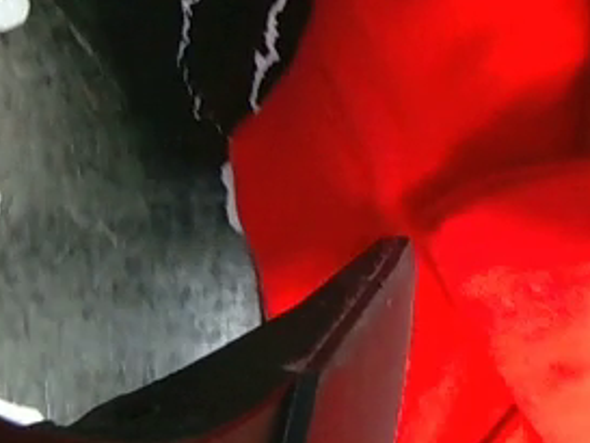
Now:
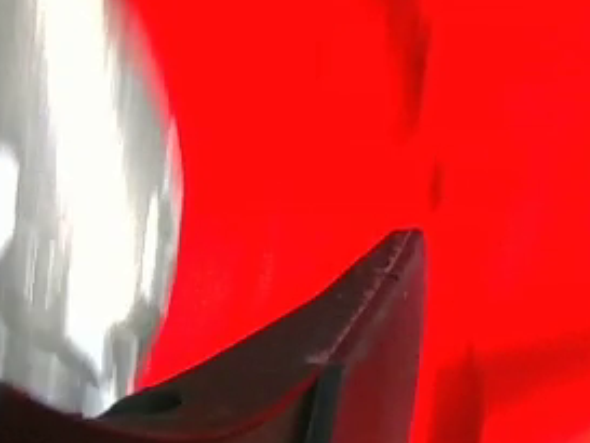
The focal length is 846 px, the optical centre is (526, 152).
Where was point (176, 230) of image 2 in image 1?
hidden
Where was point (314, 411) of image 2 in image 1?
on the gripper
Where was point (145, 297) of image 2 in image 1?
out of view
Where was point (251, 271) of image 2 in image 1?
out of view
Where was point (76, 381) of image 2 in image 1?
out of view
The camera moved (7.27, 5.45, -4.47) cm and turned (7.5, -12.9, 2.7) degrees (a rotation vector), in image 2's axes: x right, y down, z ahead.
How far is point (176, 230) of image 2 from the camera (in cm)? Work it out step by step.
In image 1: hidden, so can't triangulate
Estimated depth ≈ 20.6 cm
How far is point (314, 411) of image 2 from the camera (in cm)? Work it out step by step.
In image 1: it moves with the camera, so can't triangulate
Estimated depth ≈ 7.8 cm
